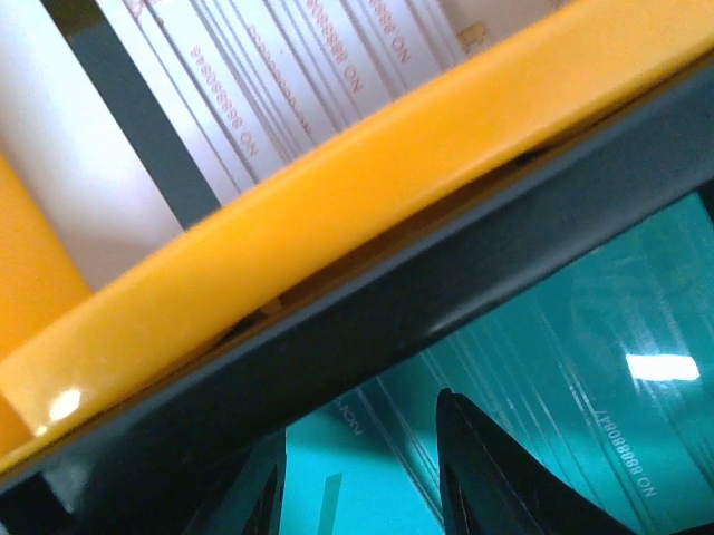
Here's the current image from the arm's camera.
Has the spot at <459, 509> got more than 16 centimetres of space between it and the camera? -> No.
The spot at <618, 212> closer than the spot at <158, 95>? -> Yes.
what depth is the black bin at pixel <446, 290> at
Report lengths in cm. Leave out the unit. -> 4.8
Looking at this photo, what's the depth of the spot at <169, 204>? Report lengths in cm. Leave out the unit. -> 10.3
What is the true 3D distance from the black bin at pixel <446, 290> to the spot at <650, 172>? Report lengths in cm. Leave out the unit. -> 2.5
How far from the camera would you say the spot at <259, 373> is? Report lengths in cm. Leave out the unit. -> 5.0
